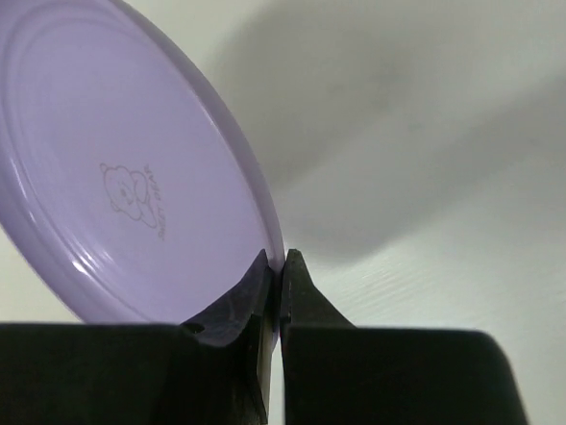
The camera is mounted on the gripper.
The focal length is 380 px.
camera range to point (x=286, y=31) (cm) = 29
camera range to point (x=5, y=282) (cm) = 48
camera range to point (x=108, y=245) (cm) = 22
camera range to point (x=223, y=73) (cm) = 32
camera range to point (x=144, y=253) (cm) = 20
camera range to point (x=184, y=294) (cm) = 20
